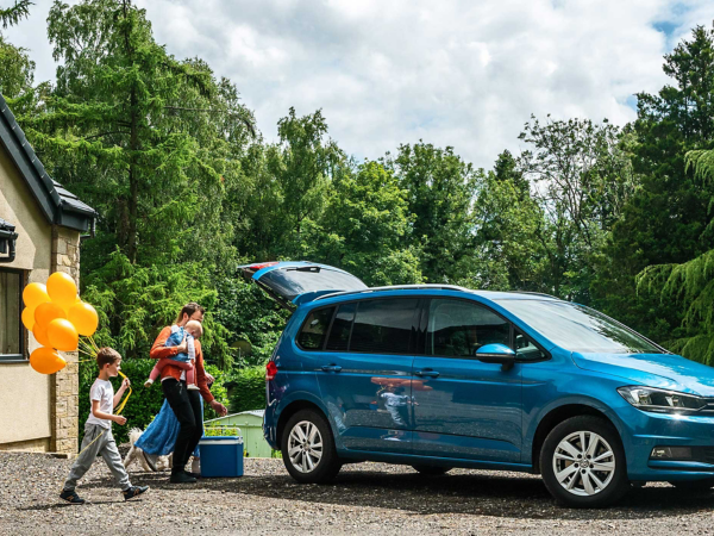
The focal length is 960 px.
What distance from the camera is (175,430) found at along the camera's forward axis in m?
10.6

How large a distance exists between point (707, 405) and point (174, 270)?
24.4 meters

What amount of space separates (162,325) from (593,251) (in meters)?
30.0

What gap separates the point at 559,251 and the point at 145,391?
39123 mm

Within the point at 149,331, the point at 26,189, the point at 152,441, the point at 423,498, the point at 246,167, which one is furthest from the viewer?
the point at 246,167

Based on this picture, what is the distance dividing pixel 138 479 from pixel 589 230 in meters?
46.2

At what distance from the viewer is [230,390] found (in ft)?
109

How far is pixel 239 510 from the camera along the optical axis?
26.8 feet

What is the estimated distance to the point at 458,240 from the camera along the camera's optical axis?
5293cm

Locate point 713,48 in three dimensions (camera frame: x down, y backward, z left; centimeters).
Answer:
(-889, -3935, -1442)

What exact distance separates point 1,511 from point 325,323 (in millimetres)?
3736

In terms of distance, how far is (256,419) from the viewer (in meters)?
21.1

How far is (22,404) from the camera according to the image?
14.8 m

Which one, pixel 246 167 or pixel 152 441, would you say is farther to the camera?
pixel 246 167

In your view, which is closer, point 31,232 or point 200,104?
point 31,232

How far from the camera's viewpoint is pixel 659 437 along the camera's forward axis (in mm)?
7625

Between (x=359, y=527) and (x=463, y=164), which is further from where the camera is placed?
(x=463, y=164)

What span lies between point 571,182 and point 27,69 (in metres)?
31.8

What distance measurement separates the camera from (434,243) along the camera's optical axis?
52.6 metres

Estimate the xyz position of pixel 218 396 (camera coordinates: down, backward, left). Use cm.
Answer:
(289, -2155, 314)

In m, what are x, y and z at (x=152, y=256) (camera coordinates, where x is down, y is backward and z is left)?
(-0.37, -31.21, 6.70)

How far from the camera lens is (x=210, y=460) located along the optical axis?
35.1 ft

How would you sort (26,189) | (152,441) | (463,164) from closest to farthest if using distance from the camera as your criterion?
(152,441)
(26,189)
(463,164)
